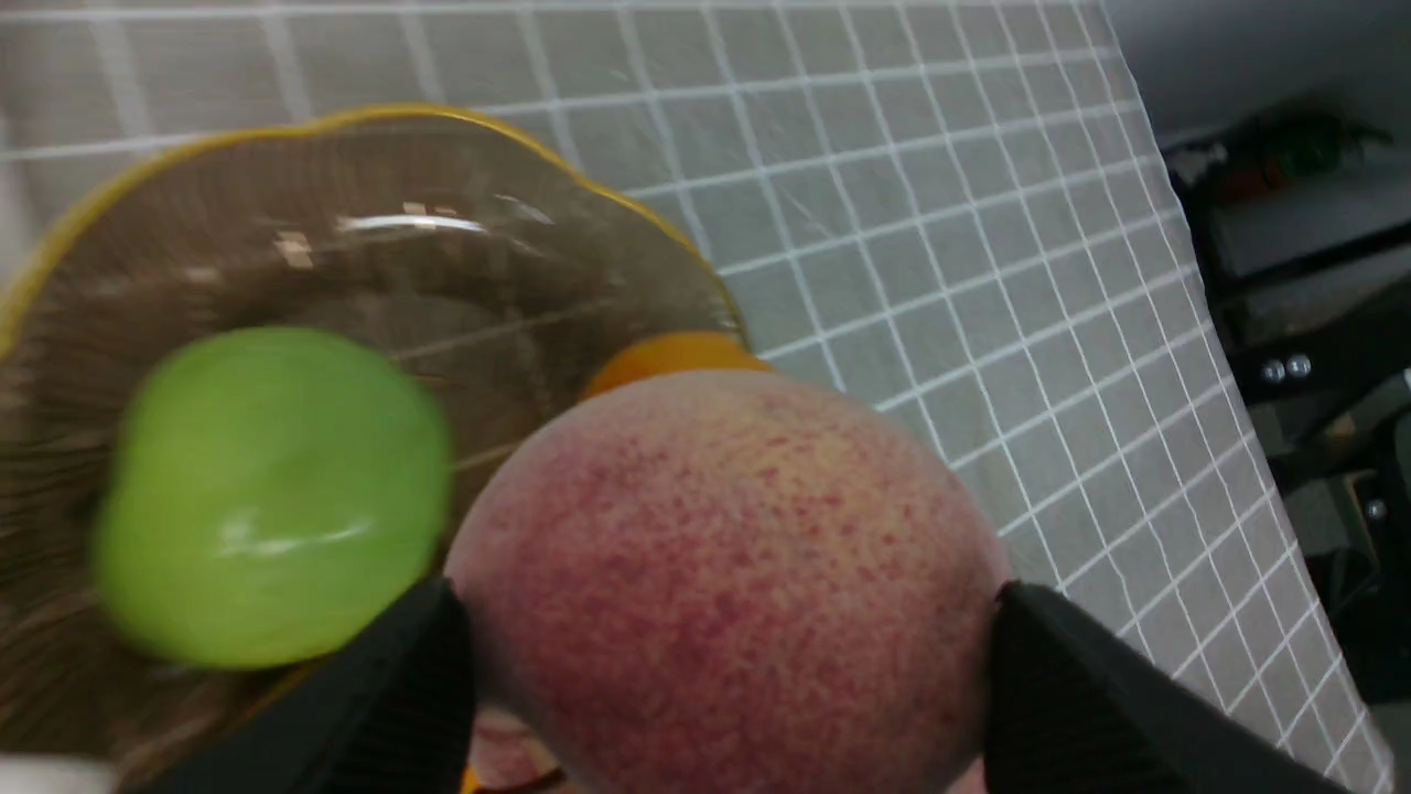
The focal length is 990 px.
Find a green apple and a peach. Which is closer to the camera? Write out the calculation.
Green apple: pixel (270, 495), depth ≈ 22.0 cm
Peach: pixel (728, 575), depth ≈ 10.4 cm
Comparison: 10.4 < 22.0
Closer: peach
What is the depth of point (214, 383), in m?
0.221
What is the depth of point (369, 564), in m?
0.230
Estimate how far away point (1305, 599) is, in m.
0.688
